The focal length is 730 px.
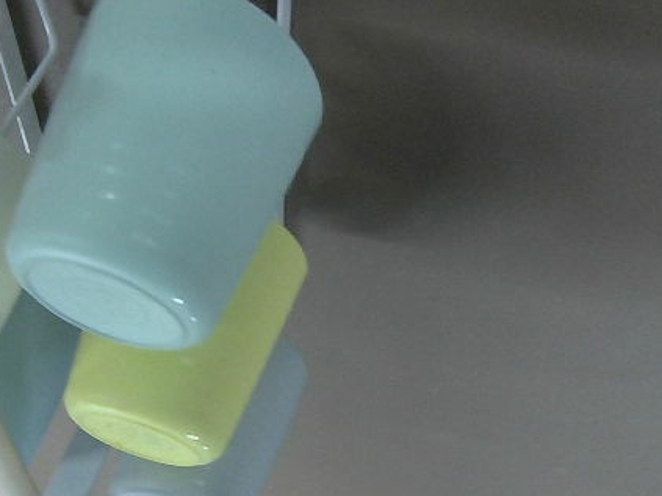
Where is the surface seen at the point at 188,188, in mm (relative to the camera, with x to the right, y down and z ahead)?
(-36, -15, 183)

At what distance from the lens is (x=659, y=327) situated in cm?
37.1

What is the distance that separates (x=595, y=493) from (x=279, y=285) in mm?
342

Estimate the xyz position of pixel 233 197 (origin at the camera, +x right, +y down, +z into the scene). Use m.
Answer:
(-0.025, -0.013, 0.192)

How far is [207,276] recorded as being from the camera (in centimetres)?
18.5

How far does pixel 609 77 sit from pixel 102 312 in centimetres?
21.1

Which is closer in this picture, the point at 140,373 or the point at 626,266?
the point at 140,373

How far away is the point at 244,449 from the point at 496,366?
0.187 metres

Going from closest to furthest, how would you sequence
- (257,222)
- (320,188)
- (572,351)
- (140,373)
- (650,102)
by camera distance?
(257,222)
(140,373)
(650,102)
(320,188)
(572,351)

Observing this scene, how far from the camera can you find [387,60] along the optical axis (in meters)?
0.305

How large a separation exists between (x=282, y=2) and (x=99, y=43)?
0.104 m

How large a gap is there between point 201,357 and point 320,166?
141 mm

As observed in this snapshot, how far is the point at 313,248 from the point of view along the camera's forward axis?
1.277 ft

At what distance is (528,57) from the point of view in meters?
0.290

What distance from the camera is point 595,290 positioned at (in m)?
0.364

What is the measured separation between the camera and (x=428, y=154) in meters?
0.331

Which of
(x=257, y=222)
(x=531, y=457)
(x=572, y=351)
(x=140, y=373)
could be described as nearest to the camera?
(x=257, y=222)

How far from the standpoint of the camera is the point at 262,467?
0.299 m

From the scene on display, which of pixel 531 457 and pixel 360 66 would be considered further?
pixel 531 457

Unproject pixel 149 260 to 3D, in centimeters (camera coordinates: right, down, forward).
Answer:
(-4.4, 0.3, 17.5)

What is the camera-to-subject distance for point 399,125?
325 millimetres

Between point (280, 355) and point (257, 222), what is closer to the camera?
point (257, 222)

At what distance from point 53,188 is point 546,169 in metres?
0.218
